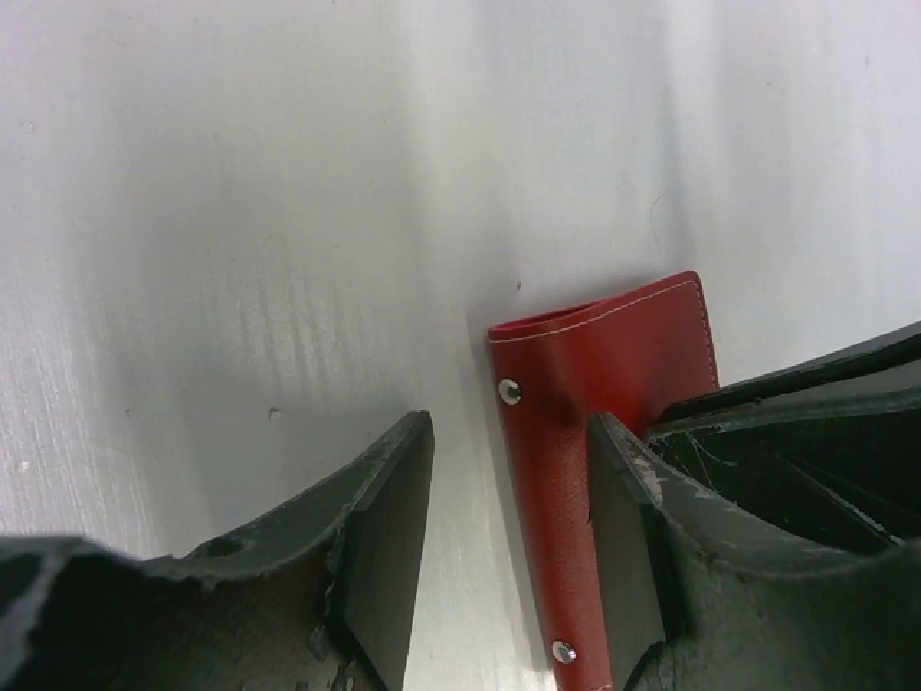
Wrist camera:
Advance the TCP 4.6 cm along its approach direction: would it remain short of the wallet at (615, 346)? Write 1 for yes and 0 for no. 0
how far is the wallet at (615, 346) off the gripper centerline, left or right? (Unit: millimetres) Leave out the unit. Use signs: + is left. -28
